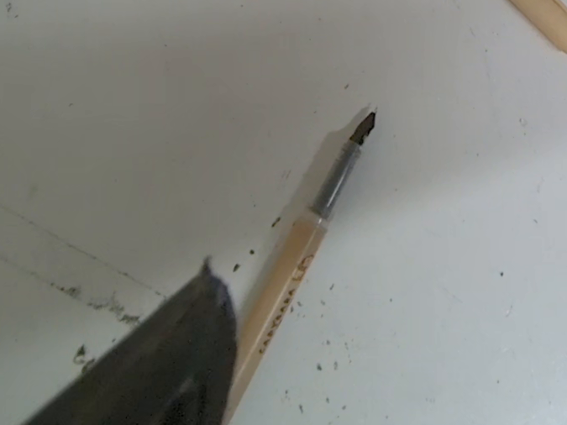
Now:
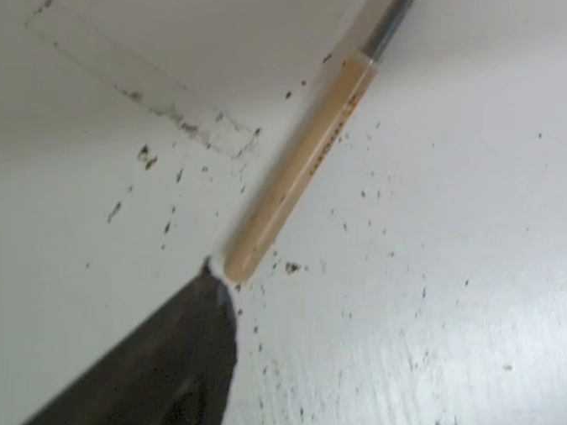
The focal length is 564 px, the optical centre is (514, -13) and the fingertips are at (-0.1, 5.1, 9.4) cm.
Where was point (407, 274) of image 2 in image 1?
out of view
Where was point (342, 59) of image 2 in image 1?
[290, 221]
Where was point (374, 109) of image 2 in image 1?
[326, 270]
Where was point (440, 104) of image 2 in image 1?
[394, 254]
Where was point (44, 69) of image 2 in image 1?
out of view
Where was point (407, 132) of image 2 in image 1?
[363, 289]
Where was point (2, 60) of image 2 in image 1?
out of view
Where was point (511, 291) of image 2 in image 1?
out of view
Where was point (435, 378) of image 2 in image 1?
out of view
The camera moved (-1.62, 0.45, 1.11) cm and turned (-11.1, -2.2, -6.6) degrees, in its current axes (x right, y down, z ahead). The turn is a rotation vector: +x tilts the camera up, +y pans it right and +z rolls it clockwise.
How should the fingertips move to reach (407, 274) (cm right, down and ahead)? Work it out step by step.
Match in image 1: out of view, so can't triangulate
Depth ≈ 21.2 cm
Right of the camera ≈ -4.0 cm
Down from the camera ≈ 10.1 cm
From the fingertips = (right, down, depth) - fingertips = (-4.0, 10.1, 21.2) - (-0.1, 5.1, 9.4) = (-3.9, 5.0, 11.8) cm
Is that point where the fingertips would close? no
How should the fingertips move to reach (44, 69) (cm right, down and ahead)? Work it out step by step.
Match in image 1: out of view, so can't triangulate
Depth ≈ 19.4 cm
Right of the camera ≈ -16.2 cm
Down from the camera ≈ 2.6 cm
From the fingertips = (right, down, depth) - fingertips = (-16.2, 2.6, 19.4) - (-0.1, 5.1, 9.4) = (-16.1, -2.5, 10.0) cm
Is that point where the fingertips would close? no
